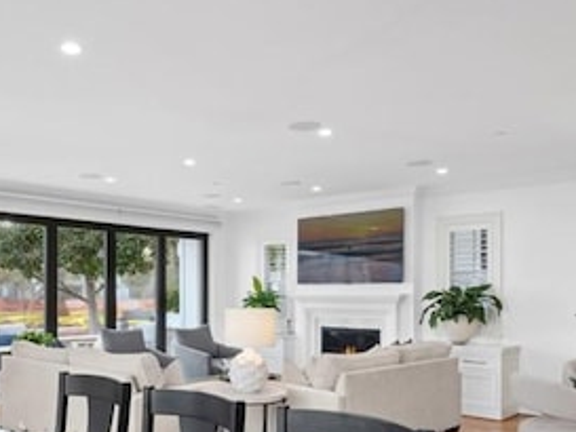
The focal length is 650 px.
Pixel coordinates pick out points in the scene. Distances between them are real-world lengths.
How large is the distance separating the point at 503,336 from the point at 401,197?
1994 millimetres

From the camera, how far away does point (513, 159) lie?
6467 mm

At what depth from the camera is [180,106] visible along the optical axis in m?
4.47

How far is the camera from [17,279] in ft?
23.9

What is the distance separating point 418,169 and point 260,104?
9.35ft

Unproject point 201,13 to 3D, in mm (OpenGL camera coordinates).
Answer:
(-409, 906, -3073)

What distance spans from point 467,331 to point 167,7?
5383mm

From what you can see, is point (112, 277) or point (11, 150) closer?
point (11, 150)

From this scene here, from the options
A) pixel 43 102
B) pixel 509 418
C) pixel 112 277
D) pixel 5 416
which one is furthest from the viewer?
pixel 112 277

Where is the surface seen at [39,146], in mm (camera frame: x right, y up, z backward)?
(-2127, 585, -5432)

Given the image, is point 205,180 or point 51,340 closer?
point 51,340

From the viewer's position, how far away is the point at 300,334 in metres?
8.91

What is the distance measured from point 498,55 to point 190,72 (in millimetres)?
1678

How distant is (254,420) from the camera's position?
4732 mm

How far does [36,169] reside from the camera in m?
6.34

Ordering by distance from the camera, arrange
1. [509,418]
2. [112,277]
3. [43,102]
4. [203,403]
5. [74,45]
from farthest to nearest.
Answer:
[112,277]
[509,418]
[43,102]
[74,45]
[203,403]

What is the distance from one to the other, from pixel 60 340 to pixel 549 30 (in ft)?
20.5

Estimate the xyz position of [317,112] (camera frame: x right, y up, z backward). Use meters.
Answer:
(0.18, 0.70, -4.72)

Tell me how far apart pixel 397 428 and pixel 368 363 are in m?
3.38

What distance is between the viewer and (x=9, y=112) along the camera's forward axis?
4467 mm

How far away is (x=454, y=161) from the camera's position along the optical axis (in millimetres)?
6511

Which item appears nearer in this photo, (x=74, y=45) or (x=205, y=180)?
(x=74, y=45)

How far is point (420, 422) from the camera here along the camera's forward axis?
537 cm
